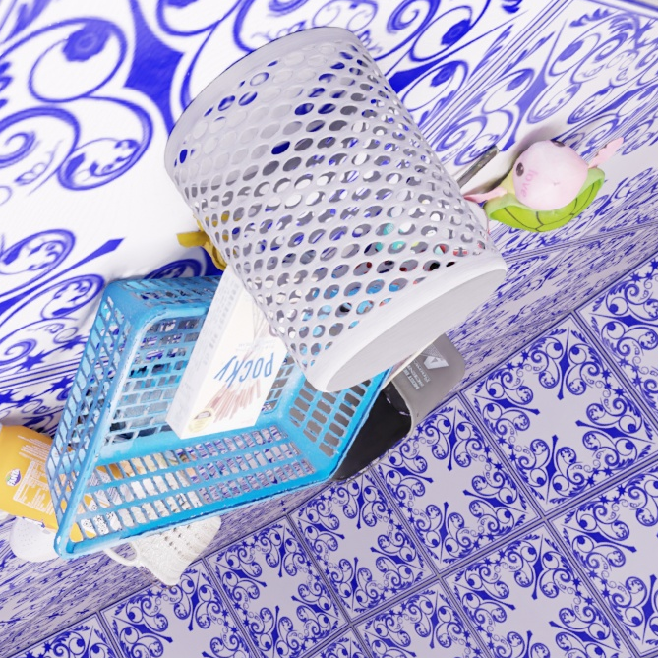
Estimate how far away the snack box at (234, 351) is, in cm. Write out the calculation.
Edge pixels: (242, 282), (179, 438)
Real size ≈ 13.2 cm
Size in the image = √((242 - 179)² + (438 - 282)²) = 168 px
Focal length ≈ 900 px
Depth = focal length · real size / size in the image = 900 · 13.2 / 168 = 70.7 cm
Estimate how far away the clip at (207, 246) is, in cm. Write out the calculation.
Edge pixels: (198, 223), (227, 266)
Real size ≈ 4.1 cm
Size in the image = √((227 - 198)² + (266 - 223)²) = 52 px
Depth = focal length · real size / size in the image = 900 · 4.1 / 52 = 71.0 cm
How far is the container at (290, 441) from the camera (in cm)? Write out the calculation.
Edge pixels: (61, 416), (368, 416)
Real size ≈ 28.6 cm
Size in the image = 368 - 61 = 307 px
Depth = focal length · real size / size in the image = 900 · 28.6 / 307 = 83.8 cm
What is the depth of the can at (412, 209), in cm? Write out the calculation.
Edge pixels: (366, 212), (470, 212)
Real size ≈ 10.6 cm
Size in the image = 470 - 366 = 104 px
Depth = focal length · real size / size in the image = 900 · 10.6 / 104 = 91.7 cm
